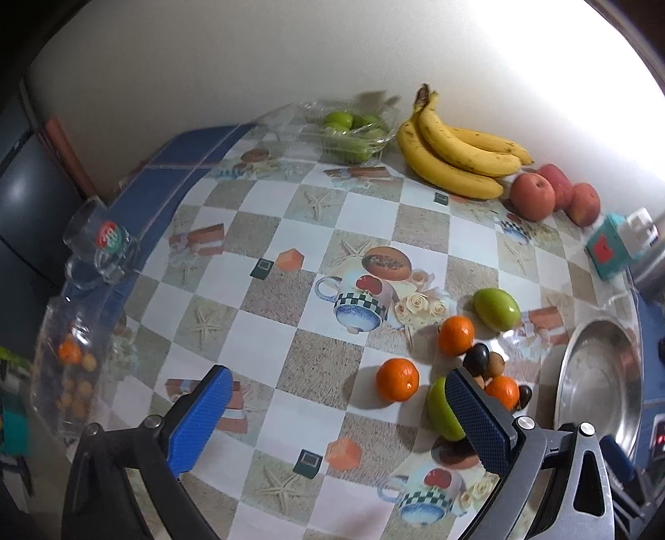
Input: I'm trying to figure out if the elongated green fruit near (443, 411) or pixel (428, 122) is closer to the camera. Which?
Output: The elongated green fruit near (443, 411).
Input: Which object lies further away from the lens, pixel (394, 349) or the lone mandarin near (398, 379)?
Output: Pixel (394, 349).
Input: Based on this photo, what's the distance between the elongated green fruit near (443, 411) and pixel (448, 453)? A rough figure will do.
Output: Approx. 2 inches.
